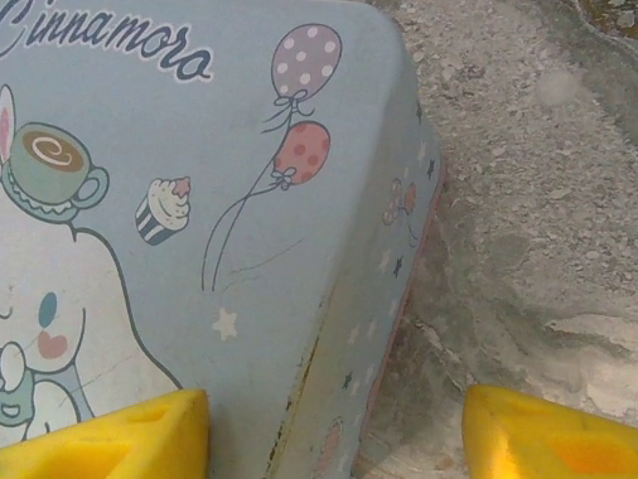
Query: Would you say the spot at (54,324) or the spot at (526,343) is farther from the camera?
Result: spot at (526,343)
Query: How far does the spot at (441,106) lie from the point of view of this shot? Report lengths in inches. Roughly is fine. Just the number.
Result: 6
Query: Please report the distance between the lens and the spot at (9,332). Report lengths in inches. Roughly is fine. Just the number.
Result: 5
Query: how much further back is the spot at (409,10) compared to the spot at (305,364)
Report lengths in inches. Roughly is fine. Just the number.
Result: 3
Query: The spot at (520,434) closer than 1.5 inches to the lens?
Result: No.
